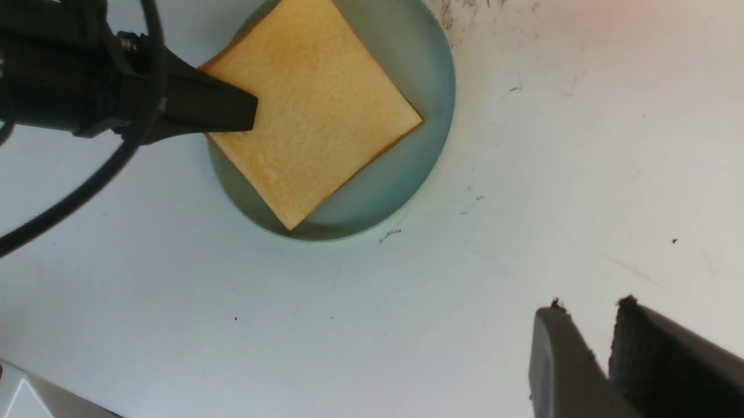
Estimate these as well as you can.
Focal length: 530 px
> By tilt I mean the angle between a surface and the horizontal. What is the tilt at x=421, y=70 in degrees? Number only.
2
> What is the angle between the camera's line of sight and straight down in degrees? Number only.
23
